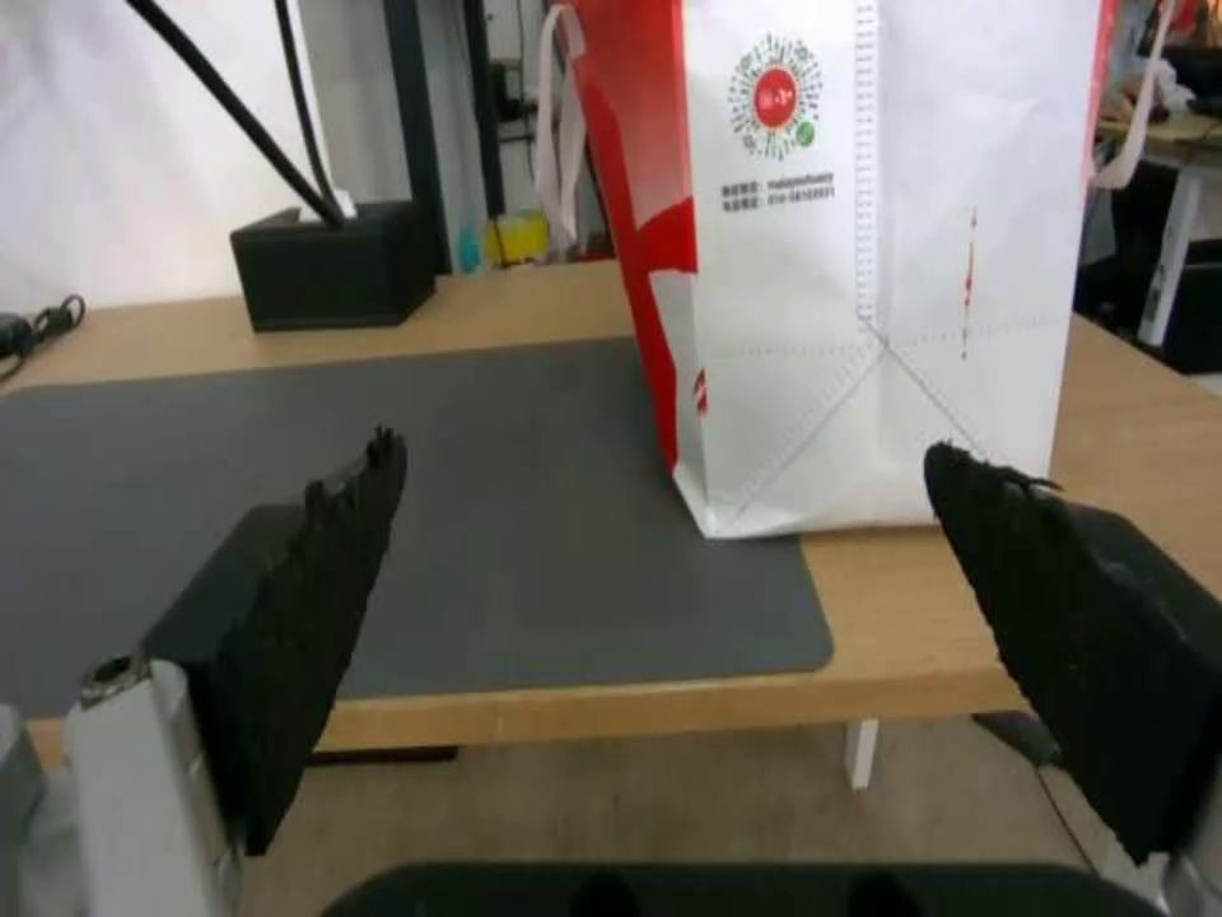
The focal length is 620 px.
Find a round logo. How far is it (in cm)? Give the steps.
Position in the image: (778, 78)
Endpoints: (730, 92), (819, 102)
Apparent size = √((819 - 730)² + (102 - 92)²) = 90 px
Actual size ≈ 4.6 cm
Depth = focal length × actual size / apparent size = 620 × 4.6 / 90 = 31.7 cm
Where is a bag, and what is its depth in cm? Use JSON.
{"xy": [842, 180], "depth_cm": 32.9}
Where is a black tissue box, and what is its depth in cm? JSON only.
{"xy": [311, 275], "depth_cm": 74.3}
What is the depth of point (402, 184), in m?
1.11
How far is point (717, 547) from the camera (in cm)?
41.2
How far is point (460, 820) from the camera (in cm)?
119.7
